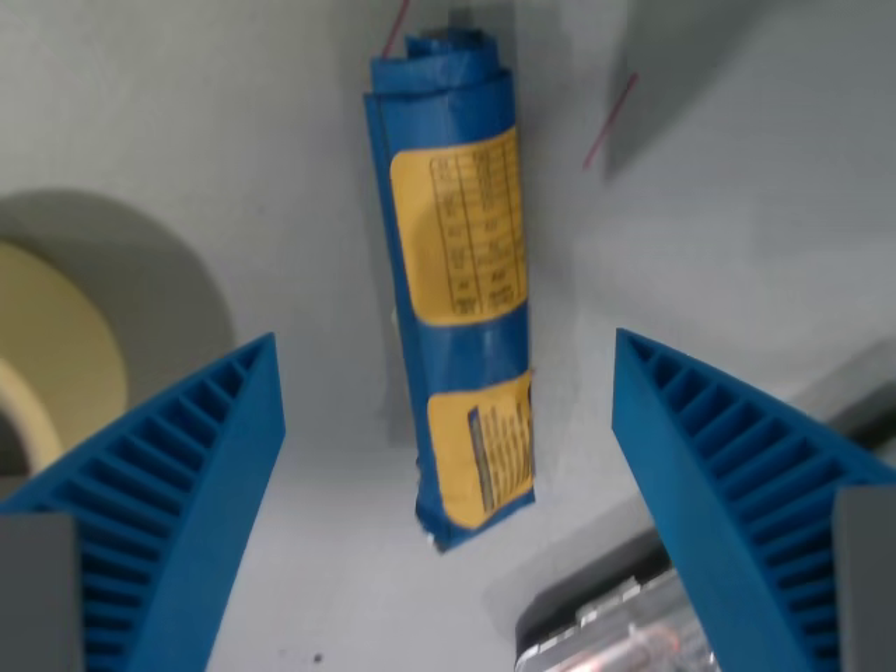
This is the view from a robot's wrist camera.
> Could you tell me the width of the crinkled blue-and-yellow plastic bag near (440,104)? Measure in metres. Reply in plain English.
The true width of the crinkled blue-and-yellow plastic bag near (440,104) is 0.037 m.
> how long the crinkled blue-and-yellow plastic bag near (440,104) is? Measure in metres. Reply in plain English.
The longest measurement of the crinkled blue-and-yellow plastic bag near (440,104) is around 0.147 m.
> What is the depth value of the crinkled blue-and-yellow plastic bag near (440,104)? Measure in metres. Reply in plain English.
Looking through the camera, the crinkled blue-and-yellow plastic bag near (440,104) is about 0.209 m away.
